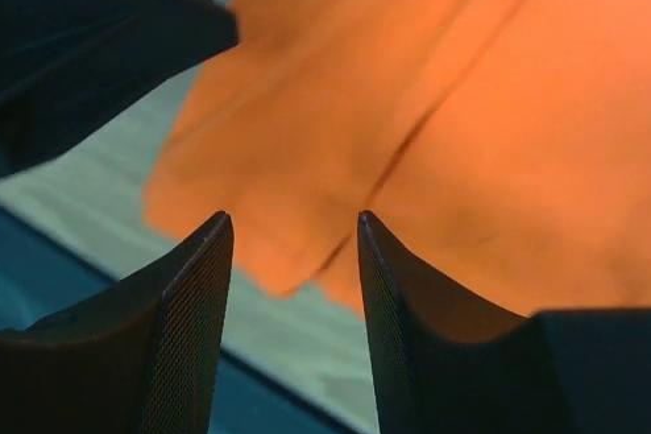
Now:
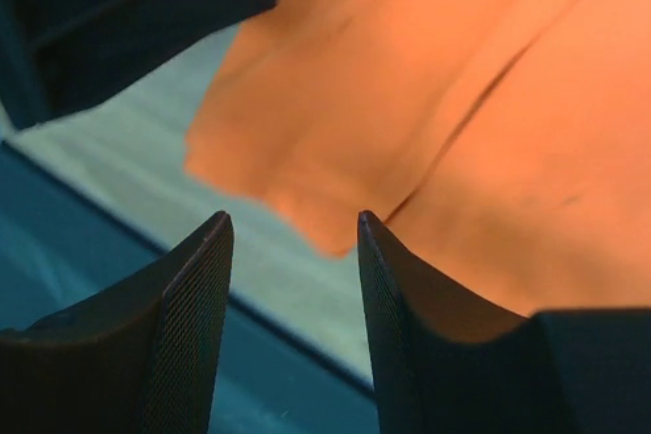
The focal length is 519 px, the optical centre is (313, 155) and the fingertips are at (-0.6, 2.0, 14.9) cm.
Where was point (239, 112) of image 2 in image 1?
[191, 164]
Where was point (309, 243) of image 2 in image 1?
[261, 284]
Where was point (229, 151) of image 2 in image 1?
[183, 200]
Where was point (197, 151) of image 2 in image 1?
[154, 200]
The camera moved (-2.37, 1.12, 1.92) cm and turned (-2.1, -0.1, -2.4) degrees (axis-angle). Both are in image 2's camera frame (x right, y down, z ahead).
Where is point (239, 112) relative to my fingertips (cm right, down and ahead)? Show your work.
Same point in image 1: (191, 164)
Lens distortion: small
Corrected for the turn = (191, 164) rotated by (2.1, 0.1, 2.4) degrees = (192, 140)
Parallax in x = 192 − 239 = -47 px
Pixels from centre = 192 − 313 = -121 px
Depth = (focal length × move right − pixels from centre × move ahead) / parallax = (519 × (-2.37) − (-121) × 1.92) / (-47) = (-1230.03 − (-232.32)) / (-47) = -997.71 / (-47) = 21.2 cm
Right of the camera = (x − centre x) × depth / focal length = (239 − 313) × 21.2 / 519 = -3.0 cm
Down from the camera = (y − centre y) × depth / focal length = (112 − 155) × 21.2 / 519 = -1.8 cm
Offset = (right, down, depth) − fingertips = (-3.0, -1.8, 21.2) − (-0.6, 2.0, 14.9) = (-2.4, -3.8, 6.3) cm
Between the fingers? no
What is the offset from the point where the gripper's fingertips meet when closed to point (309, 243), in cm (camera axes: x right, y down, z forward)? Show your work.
Same point in image 1: (261, 284)
Lens distortion: small
Corrected for the turn = (261, 284) rotated by (2.1, 0.1, 2.4) degrees = (257, 262)
Parallax in x = 257 − 309 = -52 px
Pixels from centre = 257 − 313 = -56 px
Depth = (focal length × move right − pixels from centre × move ahead) / parallax = (519 × (-2.37) − (-56) × 1.92) / (-52) = (-1230.03 − (-107.52)) / (-52) = -1122.51 / (-52) = 21.6 cm
Right of the camera = (x − centre x) × depth / focal length = (309 − 313) × 21.6 / 519 = -0.2 cm
Down from the camera = (y − centre y) × depth / focal length = (243 − 155) × 21.6 / 519 = 3.7 cm
Offset = (right, down, depth) − fingertips = (-0.2, 3.7, 21.6) − (-0.6, 2.0, 14.9) = (0.4, 1.7, 6.7) cm
Between the fingers? no
